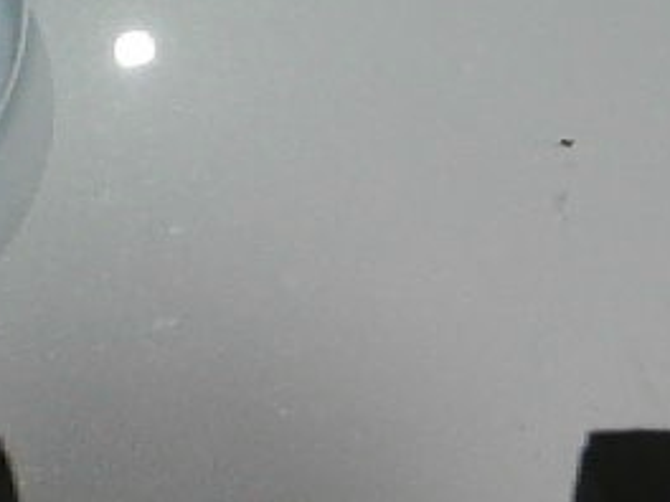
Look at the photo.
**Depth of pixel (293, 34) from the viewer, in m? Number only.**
0.424

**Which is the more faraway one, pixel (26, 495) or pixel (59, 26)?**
pixel (59, 26)

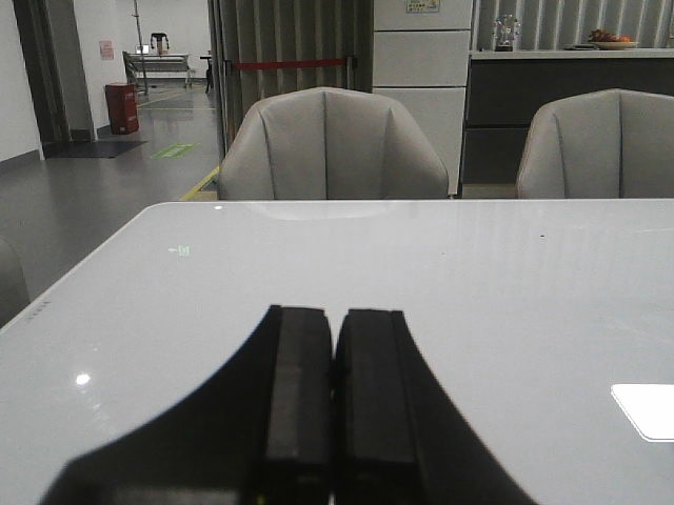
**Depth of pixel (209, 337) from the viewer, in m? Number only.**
0.497

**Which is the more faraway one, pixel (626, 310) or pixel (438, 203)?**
pixel (438, 203)

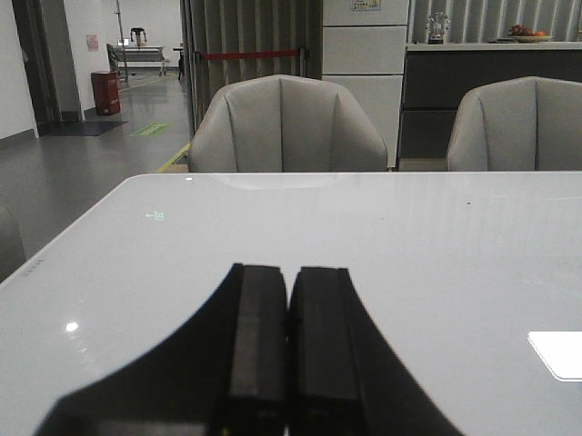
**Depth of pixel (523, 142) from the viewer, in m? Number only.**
1.059

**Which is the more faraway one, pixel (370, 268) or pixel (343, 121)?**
pixel (343, 121)

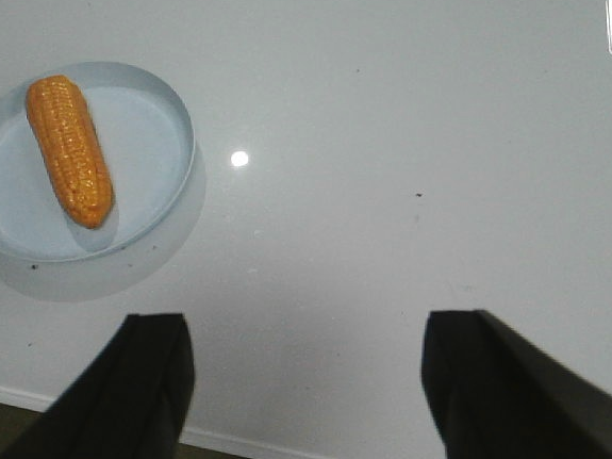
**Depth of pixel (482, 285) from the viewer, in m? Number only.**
0.382

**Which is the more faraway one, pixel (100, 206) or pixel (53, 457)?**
pixel (100, 206)

